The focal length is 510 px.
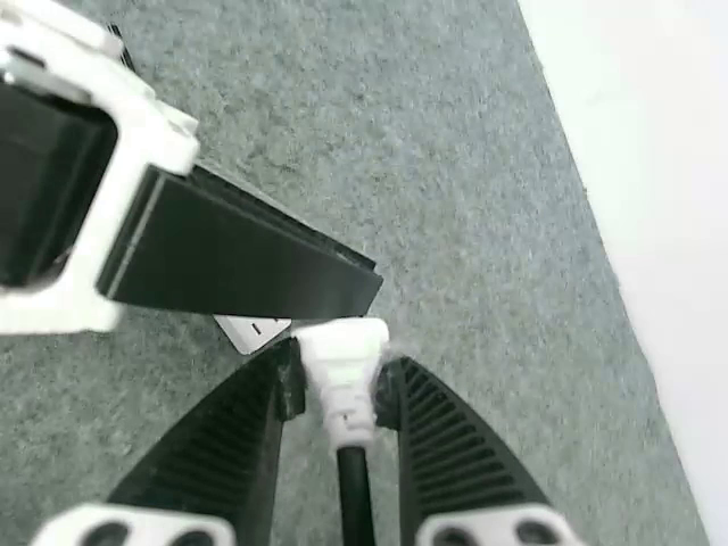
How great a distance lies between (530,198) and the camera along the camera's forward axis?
1.417 feet

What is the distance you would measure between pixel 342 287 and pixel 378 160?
0.244 m

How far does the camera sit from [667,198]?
1.432 ft

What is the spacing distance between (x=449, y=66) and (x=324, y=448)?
303mm

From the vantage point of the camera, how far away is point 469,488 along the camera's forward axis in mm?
86

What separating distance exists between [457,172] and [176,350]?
0.241 meters

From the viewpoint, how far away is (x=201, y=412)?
100mm

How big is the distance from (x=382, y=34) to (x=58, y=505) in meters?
0.352

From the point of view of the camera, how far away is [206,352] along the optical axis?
0.907 ft

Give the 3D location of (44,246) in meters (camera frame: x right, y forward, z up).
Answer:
(-0.047, 0.073, 0.004)

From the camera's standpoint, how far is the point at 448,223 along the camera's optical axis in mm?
381

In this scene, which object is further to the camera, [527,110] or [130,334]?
[527,110]

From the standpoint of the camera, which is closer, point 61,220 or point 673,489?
point 61,220

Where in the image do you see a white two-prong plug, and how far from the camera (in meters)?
[341,348], 0.126 meters

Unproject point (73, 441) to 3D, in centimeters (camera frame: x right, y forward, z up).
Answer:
(-14.0, 23.9, -7.8)

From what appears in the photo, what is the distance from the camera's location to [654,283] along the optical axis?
47.0 centimetres

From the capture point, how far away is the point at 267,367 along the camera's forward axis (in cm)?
11.8

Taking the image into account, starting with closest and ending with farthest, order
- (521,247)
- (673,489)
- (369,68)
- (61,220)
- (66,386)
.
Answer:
(61,220), (66,386), (369,68), (521,247), (673,489)
